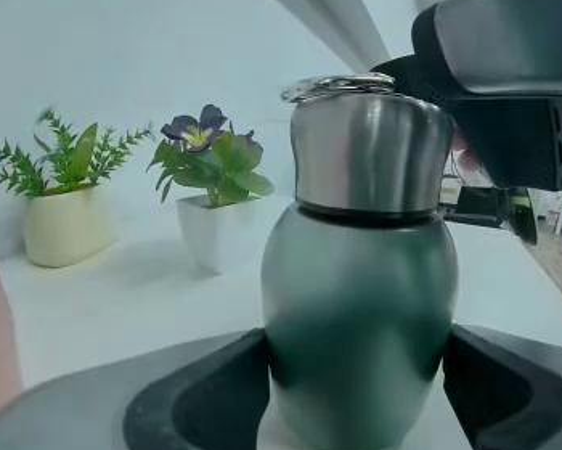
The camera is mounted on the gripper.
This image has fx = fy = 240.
Distance from camera: which is greater, the point at [203, 286] or the point at [379, 399]? That would be the point at [203, 286].
Need to know the nearer one: the point at [437, 426] or the point at [235, 314]. That would be the point at [437, 426].
please estimate depth for the point at [508, 147]
Use centimeters. The depth is 8.7 cm.
What's the camera's distance to the point at [214, 21]? Use centimeters. I'd estimate 45.5 cm.
The point at [179, 102] — depth? Use centimeters. The depth is 45.9 cm.
